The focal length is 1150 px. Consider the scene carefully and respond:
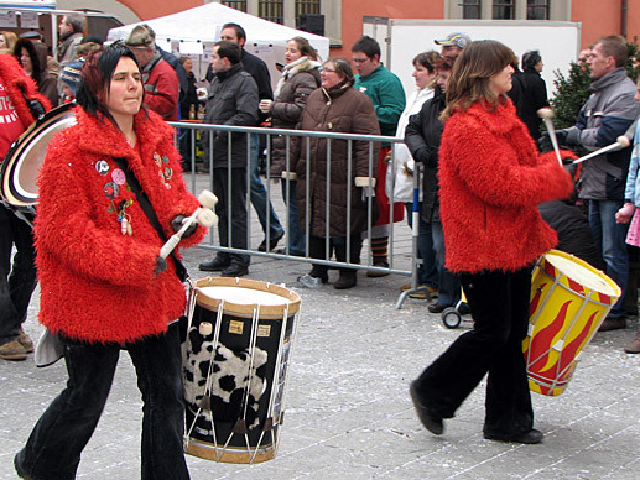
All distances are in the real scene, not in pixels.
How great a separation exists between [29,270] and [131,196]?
3179mm

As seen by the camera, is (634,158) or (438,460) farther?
(634,158)

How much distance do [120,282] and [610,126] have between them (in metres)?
4.46

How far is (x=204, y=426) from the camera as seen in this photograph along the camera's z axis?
4.29m

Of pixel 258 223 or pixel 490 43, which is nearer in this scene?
pixel 490 43

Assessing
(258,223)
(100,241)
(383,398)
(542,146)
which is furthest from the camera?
(258,223)

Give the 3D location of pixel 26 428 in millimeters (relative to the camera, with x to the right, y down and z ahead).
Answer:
(-1437, 925, 5711)

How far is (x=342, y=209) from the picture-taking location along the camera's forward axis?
8927mm

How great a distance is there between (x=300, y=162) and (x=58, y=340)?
4.95 metres

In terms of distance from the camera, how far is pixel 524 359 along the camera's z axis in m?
5.47

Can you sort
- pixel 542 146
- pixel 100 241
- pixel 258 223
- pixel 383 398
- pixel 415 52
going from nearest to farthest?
pixel 100 241 → pixel 383 398 → pixel 542 146 → pixel 258 223 → pixel 415 52

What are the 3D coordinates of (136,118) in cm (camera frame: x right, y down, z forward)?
(-69, -46, 437)

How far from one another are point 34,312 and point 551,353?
4.26m

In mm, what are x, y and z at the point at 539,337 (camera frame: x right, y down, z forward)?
(1044, 464, 5454)

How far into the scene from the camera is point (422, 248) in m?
8.56

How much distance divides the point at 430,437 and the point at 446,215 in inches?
42.6

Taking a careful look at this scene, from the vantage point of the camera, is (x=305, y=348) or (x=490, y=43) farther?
(x=305, y=348)

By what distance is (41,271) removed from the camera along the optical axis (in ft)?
14.2

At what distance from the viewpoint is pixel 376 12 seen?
25.1 metres

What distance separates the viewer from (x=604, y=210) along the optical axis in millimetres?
7626

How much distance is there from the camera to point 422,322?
7970mm

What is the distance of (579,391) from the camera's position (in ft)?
20.7

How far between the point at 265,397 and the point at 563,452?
1.79 m
